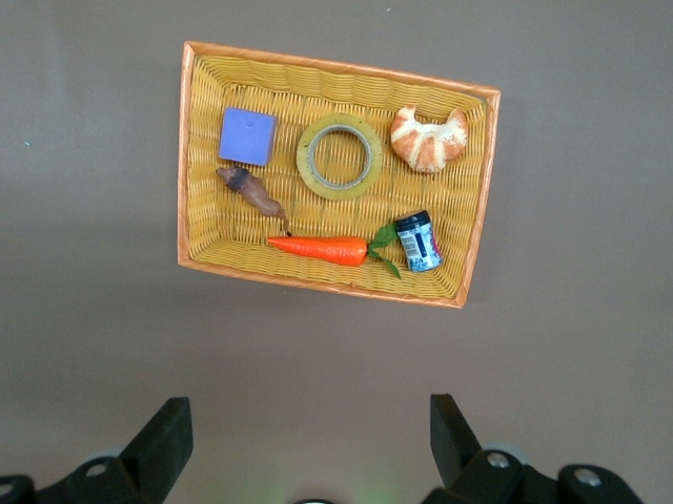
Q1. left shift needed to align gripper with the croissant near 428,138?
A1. No

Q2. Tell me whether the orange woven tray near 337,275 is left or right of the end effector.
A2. Right

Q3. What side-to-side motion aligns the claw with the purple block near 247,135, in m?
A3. Left 0.100 meters

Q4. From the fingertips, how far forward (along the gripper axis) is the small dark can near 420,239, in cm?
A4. Approximately 38.9 centimeters

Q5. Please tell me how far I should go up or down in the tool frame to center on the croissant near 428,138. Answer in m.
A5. Up 0.165 meters

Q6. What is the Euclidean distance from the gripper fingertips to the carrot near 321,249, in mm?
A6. Approximately 414 millimeters

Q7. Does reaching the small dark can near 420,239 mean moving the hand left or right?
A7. Right

